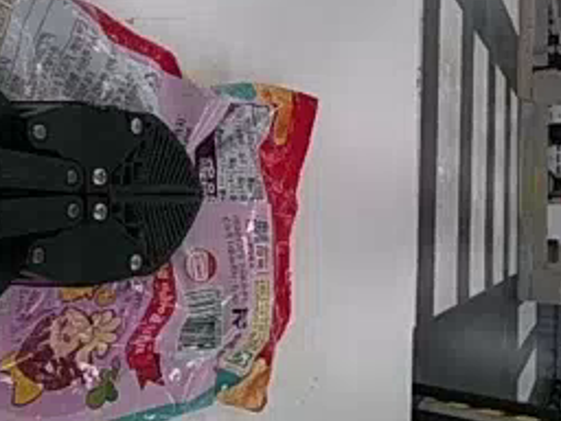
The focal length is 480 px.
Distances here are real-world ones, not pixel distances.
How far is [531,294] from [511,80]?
274.4 centimetres

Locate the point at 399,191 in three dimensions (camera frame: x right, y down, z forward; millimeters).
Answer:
(127, -20, 493)

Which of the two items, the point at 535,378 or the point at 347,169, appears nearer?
the point at 347,169

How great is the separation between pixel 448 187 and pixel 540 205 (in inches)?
170.45

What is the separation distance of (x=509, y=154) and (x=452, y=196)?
242.4 cm

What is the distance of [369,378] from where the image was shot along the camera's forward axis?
17.42 inches

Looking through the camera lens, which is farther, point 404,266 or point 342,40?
point 404,266

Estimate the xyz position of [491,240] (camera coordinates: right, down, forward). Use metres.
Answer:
(2.073, 0.294, 4.456)

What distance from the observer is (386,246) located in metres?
0.467

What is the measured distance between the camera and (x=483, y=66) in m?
4.058

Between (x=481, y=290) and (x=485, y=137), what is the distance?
1.396 m

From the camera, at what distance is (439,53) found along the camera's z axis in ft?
9.842

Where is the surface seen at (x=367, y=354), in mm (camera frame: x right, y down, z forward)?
(81, 133, 438)

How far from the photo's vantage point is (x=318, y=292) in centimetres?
36.7

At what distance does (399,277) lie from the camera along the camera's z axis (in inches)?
19.57

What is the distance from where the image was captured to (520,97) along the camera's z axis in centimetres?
571.0

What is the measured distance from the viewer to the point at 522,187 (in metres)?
5.948

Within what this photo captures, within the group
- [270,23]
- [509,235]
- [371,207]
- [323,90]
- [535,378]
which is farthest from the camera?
[535,378]

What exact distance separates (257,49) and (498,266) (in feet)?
16.597

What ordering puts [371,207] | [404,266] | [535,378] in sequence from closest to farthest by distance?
[371,207] → [404,266] → [535,378]

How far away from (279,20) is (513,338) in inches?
247.93

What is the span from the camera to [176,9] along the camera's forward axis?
252mm

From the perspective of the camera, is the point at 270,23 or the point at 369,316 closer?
the point at 270,23
